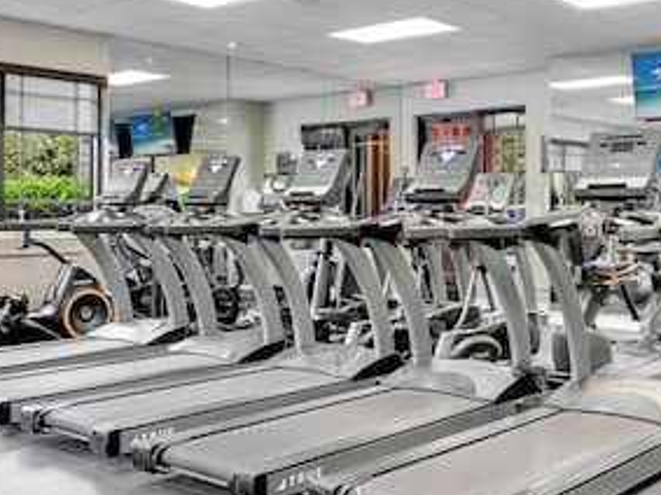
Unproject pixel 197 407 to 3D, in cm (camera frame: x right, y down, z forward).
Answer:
(-63, 78, 445)

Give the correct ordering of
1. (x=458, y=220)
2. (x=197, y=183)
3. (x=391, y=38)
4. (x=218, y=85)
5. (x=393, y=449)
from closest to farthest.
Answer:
(x=393, y=449)
(x=458, y=220)
(x=197, y=183)
(x=391, y=38)
(x=218, y=85)

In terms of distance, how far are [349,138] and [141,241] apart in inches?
226

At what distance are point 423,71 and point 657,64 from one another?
2986 mm

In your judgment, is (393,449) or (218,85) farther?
(218,85)

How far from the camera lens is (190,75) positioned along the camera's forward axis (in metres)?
9.98

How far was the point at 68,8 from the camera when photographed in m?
7.69

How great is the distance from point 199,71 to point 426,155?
5.08 metres

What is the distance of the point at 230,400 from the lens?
4560 mm

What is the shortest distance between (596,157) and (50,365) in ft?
11.8

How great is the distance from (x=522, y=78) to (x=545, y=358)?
5069 mm

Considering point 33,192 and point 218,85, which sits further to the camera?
point 218,85

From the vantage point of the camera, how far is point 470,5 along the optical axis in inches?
277

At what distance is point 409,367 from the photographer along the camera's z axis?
196 inches

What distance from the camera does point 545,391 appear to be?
4.62 metres

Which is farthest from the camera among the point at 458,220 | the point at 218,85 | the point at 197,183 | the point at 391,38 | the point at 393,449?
the point at 218,85

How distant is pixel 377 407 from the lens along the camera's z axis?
434 centimetres

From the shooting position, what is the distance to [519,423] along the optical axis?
12.7ft

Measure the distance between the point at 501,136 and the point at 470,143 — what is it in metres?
5.84

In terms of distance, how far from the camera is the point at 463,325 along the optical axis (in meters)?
5.85

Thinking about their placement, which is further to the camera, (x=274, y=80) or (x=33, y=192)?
(x=274, y=80)

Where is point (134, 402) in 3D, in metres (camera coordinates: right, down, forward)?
(-0.95, 0.77, 4.58)

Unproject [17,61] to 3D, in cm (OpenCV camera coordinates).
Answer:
(-276, -169, 827)
